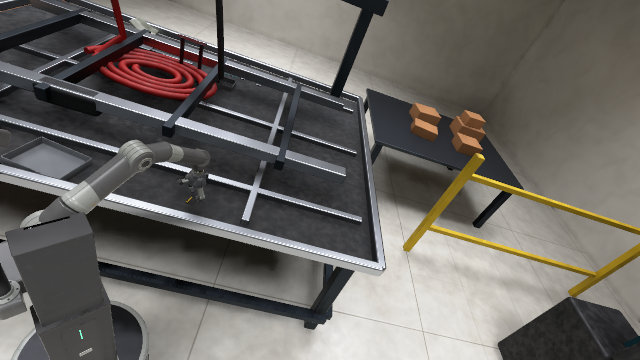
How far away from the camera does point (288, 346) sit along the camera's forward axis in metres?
2.29

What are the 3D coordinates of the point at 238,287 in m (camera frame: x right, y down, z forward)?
(-0.638, 0.841, 2.497)

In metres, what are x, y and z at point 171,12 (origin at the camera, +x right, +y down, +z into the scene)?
(-2.968, -3.348, 6.377)

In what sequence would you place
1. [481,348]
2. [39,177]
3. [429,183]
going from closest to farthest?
[39,177]
[481,348]
[429,183]

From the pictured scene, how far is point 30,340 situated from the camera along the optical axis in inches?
64.15

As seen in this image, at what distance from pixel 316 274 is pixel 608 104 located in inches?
213.68

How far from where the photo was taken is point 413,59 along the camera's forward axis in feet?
24.14

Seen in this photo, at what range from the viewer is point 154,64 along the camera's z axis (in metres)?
2.54

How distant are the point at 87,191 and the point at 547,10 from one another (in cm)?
857.9

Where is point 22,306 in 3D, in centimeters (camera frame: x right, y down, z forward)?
(-98.6, 41.9, 105.7)

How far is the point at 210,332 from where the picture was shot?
218.6 centimetres

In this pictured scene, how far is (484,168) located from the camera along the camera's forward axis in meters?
3.80

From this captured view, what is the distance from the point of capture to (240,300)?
217.3 centimetres

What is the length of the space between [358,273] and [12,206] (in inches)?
110.73

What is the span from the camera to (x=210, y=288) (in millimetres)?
2166

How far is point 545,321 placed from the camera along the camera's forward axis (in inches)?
99.13

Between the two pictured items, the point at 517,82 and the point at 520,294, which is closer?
the point at 520,294

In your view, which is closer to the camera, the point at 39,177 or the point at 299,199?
the point at 39,177

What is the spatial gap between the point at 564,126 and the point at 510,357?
4.69m

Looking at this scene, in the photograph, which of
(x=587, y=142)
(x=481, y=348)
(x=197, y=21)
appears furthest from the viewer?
(x=197, y=21)

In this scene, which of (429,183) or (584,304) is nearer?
(584,304)

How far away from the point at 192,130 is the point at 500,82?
7847 mm

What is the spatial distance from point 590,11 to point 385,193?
5.50 m
